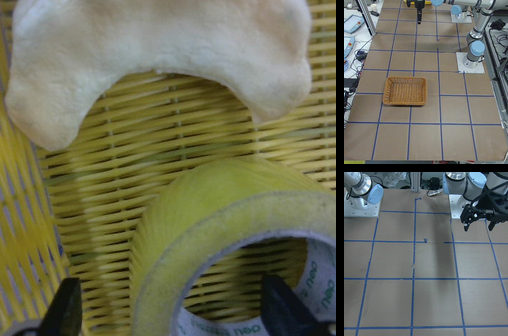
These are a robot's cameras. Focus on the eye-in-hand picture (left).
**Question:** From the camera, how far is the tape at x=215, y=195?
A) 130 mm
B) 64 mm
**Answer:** A

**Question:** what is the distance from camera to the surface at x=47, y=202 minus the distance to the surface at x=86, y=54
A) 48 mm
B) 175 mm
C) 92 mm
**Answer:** A

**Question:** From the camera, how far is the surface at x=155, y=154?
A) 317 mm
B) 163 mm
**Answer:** B

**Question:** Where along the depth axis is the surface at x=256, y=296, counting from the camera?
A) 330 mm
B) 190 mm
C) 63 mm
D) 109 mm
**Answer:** B

